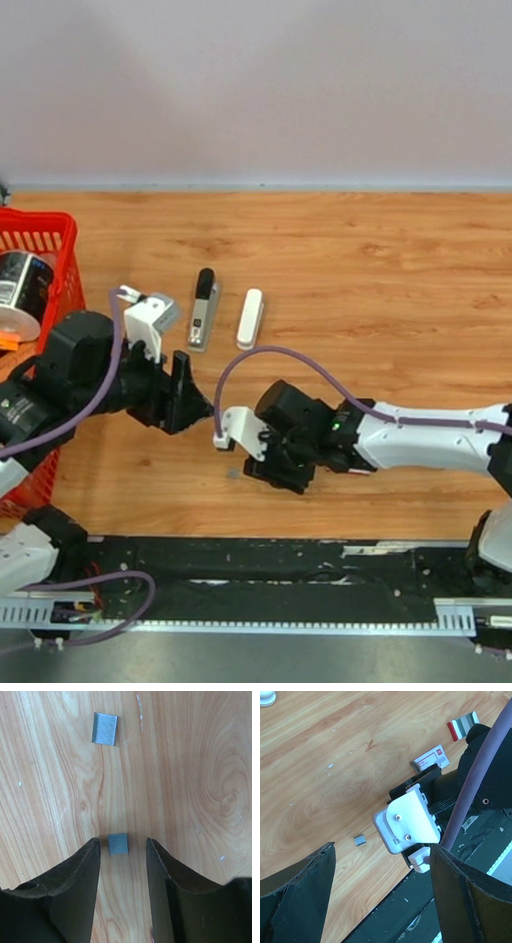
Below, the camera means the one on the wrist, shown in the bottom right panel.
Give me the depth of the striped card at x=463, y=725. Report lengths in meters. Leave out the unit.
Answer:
0.440
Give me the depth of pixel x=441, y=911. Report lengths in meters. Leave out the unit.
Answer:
0.117
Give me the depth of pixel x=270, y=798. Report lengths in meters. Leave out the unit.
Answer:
0.302
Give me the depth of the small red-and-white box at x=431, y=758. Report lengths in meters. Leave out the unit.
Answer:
0.399
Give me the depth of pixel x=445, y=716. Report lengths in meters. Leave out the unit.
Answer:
0.433
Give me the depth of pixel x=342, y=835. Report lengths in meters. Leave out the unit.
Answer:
0.340
